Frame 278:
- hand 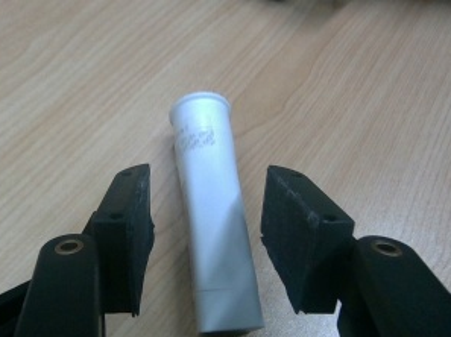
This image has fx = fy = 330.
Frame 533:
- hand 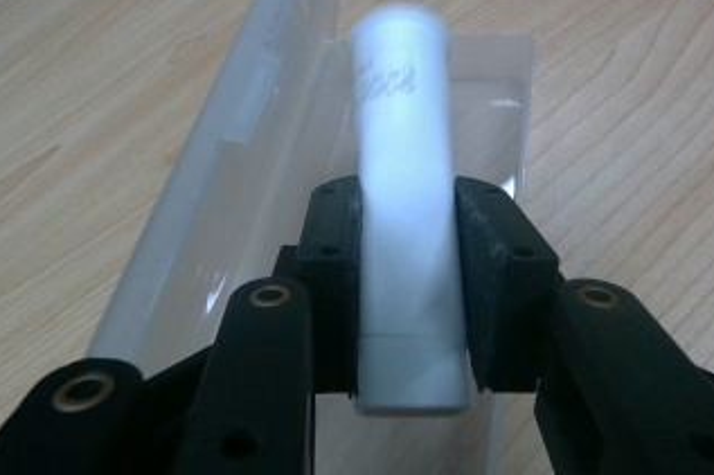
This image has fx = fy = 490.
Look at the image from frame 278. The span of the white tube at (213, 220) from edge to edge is 19 millimeters.
